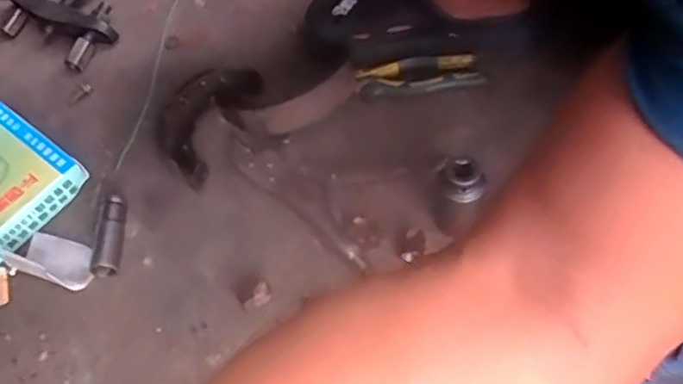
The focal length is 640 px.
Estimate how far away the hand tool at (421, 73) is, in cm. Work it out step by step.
Opposite edges: (358, 92), (484, 76)
Actual size parallel to the image plane ≈ 13.3 cm
Size in pixels = √((484 − 358)² + (92 − 76)²) = 127 px
Depth = focal length × actual size ÷ size in pixels = 640 × 13.3 ÷ 127 = 67.0 cm
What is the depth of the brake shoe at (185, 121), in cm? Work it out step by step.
Opposite edges: (256, 71), (187, 183)
Actual size parallel to the image plane ≈ 14.0 cm
Size in pixels = √((256 − 187)² + (183 − 71)²) = 132 px
Depth = focal length × actual size ÷ size in pixels = 640 × 14.0 ÷ 132 = 67.9 cm
